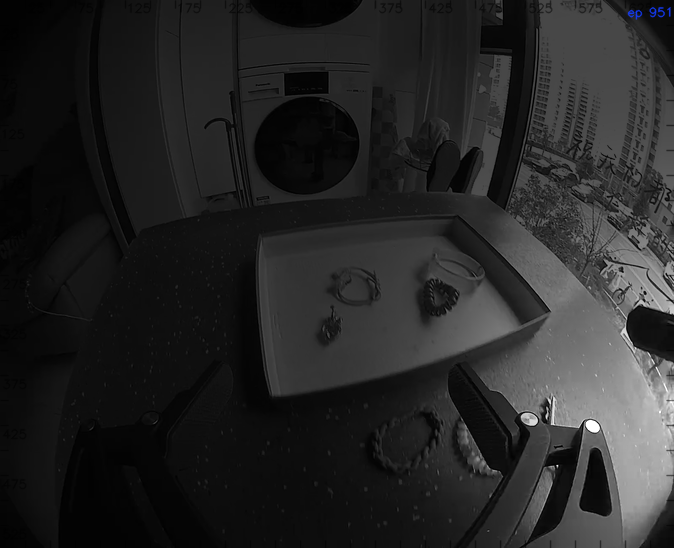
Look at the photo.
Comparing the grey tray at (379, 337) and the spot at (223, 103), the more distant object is the spot at (223, 103).
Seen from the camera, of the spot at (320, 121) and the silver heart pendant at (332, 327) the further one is the spot at (320, 121).
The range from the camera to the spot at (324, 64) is 80.0 cm.
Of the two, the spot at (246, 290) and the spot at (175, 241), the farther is the spot at (175, 241).
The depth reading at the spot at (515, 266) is 32.1 cm.
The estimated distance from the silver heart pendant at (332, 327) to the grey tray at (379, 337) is 4.4 cm.
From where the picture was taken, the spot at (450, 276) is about 25.4 cm away.
